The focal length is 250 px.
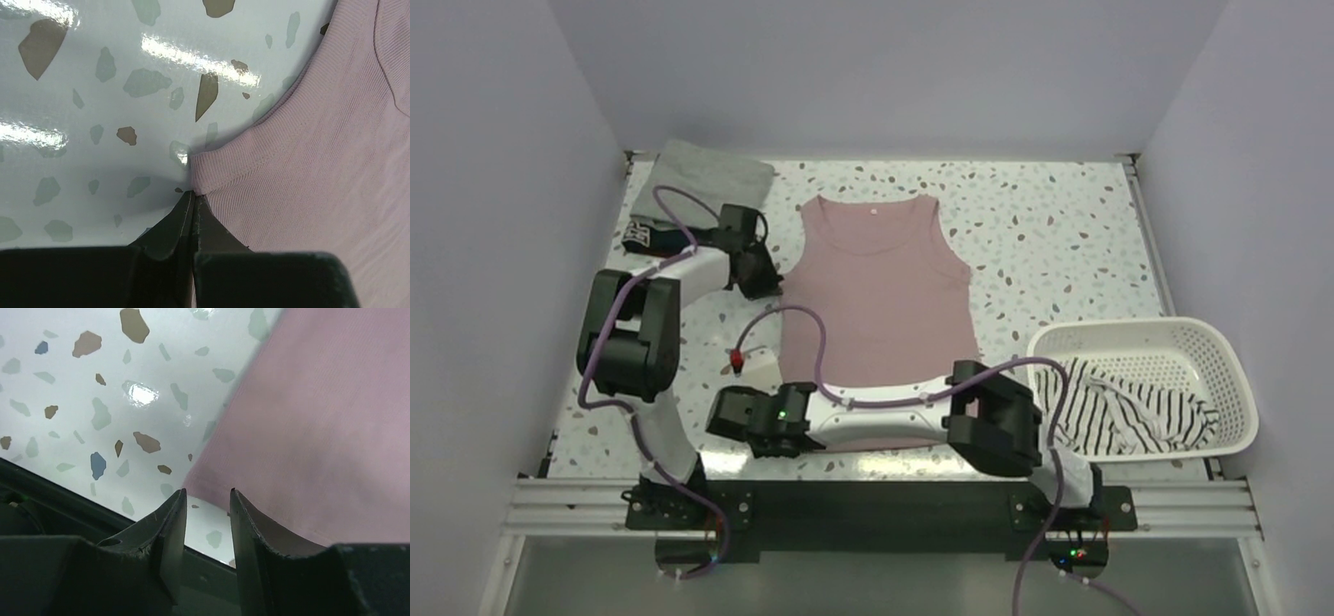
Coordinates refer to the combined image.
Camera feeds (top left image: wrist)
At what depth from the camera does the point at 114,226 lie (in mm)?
142

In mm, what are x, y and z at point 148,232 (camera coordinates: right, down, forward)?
(-21, 27, 87)

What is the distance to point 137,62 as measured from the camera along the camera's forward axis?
0.115 metres

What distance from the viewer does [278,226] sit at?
0.612 ft

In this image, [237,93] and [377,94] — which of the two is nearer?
[237,93]

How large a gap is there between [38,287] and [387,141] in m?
0.232

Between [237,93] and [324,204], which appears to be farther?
[324,204]

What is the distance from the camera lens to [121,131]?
124 millimetres

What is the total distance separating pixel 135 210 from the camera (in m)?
0.143

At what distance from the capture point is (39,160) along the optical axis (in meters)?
0.116

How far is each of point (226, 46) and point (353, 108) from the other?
103 millimetres

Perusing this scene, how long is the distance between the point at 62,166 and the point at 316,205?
0.569 ft

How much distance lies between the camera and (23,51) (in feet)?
0.324

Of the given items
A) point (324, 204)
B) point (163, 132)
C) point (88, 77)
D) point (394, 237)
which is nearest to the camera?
point (88, 77)

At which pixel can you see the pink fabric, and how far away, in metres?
(308,161), 0.171 metres

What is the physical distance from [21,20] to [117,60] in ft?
0.119

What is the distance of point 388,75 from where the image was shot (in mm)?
170

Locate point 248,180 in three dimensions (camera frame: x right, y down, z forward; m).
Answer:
(0.025, 0.015, 0.158)
